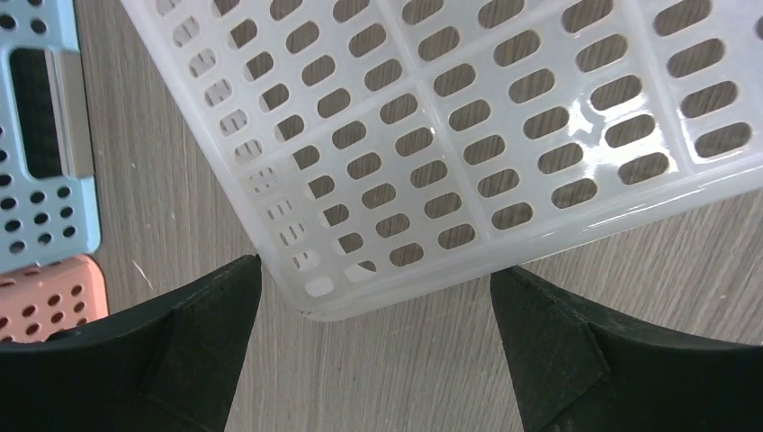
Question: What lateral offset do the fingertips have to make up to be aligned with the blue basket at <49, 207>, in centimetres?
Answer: 21.7 centimetres to the left

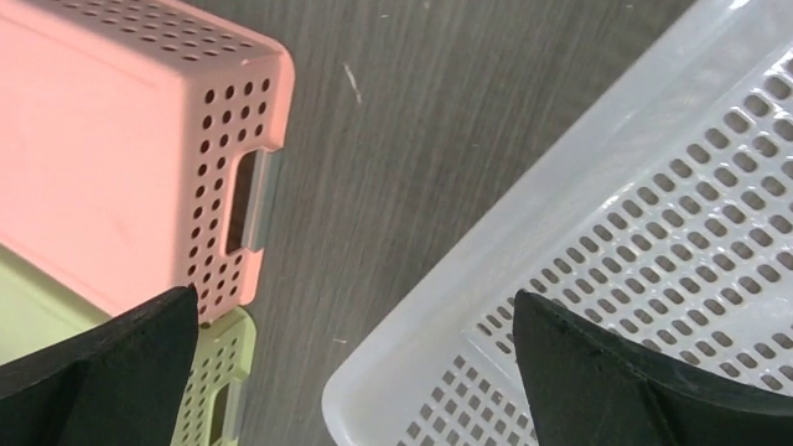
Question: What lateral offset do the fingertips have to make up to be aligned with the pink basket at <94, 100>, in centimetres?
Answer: 14.6 centimetres to the left

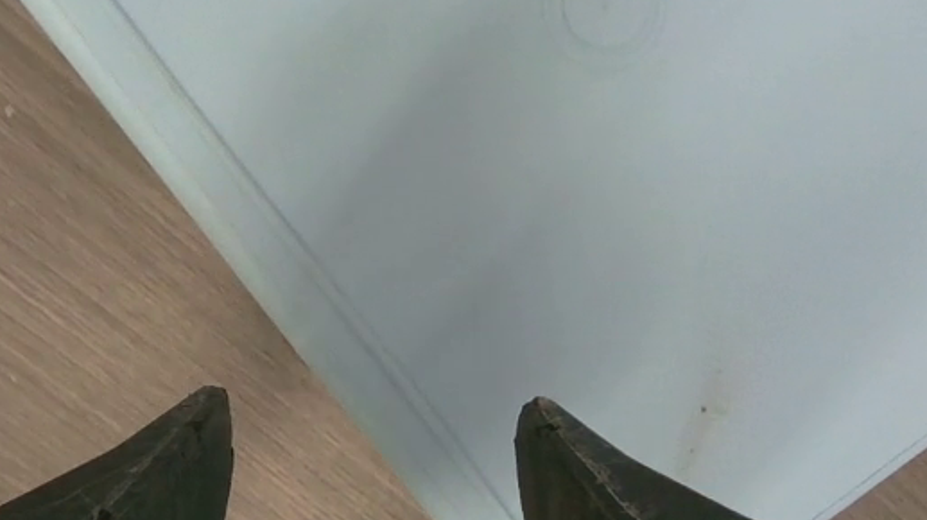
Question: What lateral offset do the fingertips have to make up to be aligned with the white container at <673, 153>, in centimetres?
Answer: 6.6 centimetres to the right

